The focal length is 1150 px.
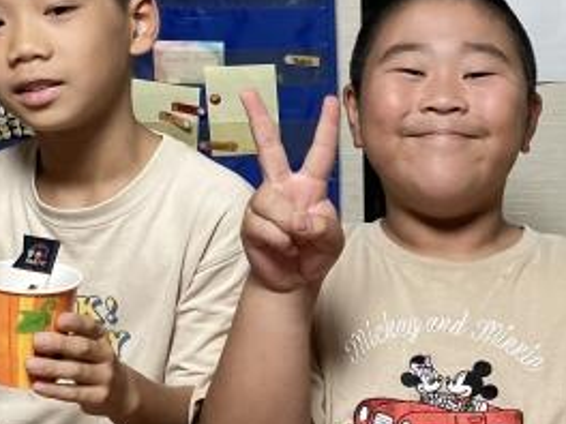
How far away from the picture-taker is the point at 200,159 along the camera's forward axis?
1.57 meters

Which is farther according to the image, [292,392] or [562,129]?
[562,129]

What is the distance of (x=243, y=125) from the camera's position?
7.02 ft

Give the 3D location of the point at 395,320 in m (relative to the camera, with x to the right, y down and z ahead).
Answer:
(0.14, 0.14, 1.46)

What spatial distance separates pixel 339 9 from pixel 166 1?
309 millimetres

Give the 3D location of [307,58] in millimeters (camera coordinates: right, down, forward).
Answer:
(45, -275, 2090)

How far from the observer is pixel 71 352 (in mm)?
1249

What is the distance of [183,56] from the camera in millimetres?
2110

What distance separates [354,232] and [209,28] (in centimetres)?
68

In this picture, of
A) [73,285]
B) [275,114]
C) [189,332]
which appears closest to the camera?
[73,285]

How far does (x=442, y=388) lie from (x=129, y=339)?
410 mm

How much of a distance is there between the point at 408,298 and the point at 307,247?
259 mm

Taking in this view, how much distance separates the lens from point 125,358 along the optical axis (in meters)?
1.50

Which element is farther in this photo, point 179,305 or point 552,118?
point 552,118

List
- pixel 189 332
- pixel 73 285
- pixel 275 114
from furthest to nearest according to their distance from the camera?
pixel 275 114 → pixel 189 332 → pixel 73 285

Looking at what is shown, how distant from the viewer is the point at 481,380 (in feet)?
4.65

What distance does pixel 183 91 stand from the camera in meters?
2.11

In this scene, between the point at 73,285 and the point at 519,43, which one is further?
the point at 519,43

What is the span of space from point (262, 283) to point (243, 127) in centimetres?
87

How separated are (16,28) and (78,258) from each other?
0.30m

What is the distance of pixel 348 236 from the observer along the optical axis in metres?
1.56

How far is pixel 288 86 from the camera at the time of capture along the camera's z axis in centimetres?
211

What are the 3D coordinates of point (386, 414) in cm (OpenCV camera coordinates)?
(13, 25, 142)
